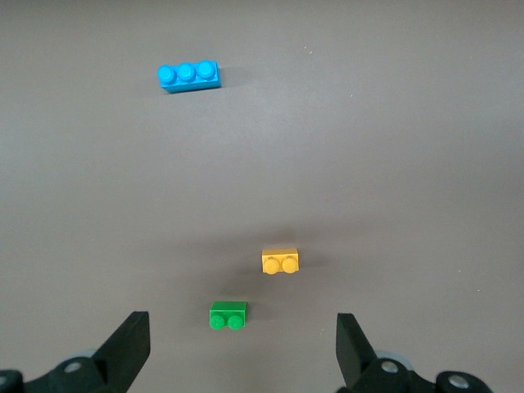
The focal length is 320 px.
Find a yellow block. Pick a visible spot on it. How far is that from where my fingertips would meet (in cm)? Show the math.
Where the fingertips would meet: at (244, 320), depth ≈ 16.4 cm
Yellow block: at (282, 259), depth ≈ 55.8 cm
Forward = object depth - fingertip depth = 55.8 - 16.4 = 39.4 cm
Right of the fingertips ≈ 4.2 cm
Down from the fingertips ≈ 4.3 cm
Total distance = √(forward² + right² + down²) = √(39.4² + 4.2² + 4.3²) = 39.9 cm
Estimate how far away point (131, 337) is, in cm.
13.0
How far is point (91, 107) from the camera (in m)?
0.549
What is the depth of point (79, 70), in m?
0.539
